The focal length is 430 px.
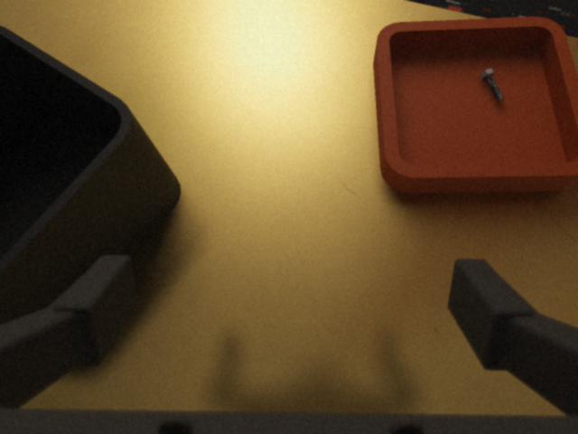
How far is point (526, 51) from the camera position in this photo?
0.247m

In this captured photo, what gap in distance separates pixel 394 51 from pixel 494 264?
0.442 feet

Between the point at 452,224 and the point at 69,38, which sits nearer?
the point at 452,224

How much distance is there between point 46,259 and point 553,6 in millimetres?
1765

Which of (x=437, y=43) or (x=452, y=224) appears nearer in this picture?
(x=452, y=224)

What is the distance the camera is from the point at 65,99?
0.225 m

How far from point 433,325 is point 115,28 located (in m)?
0.262

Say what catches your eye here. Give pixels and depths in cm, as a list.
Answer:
- tray (469, 109): 23.5 cm
- bolt (492, 84): 23.5 cm
- bin (48, 159): 24.1 cm

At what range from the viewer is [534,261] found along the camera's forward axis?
0.206 m

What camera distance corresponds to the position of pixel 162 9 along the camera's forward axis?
0.281 metres

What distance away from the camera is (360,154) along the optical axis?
233 millimetres

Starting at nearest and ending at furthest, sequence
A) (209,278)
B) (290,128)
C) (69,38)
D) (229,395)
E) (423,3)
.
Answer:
(229,395) < (209,278) < (290,128) < (69,38) < (423,3)

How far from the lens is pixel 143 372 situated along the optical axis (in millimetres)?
199

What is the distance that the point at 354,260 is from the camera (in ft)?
0.694

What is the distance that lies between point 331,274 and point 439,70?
135 millimetres

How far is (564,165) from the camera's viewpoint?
204 mm

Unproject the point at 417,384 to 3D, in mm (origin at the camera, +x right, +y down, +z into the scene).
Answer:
(57, 74, 189)

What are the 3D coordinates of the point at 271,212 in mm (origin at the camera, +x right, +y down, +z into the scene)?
(-9, -3, 224)
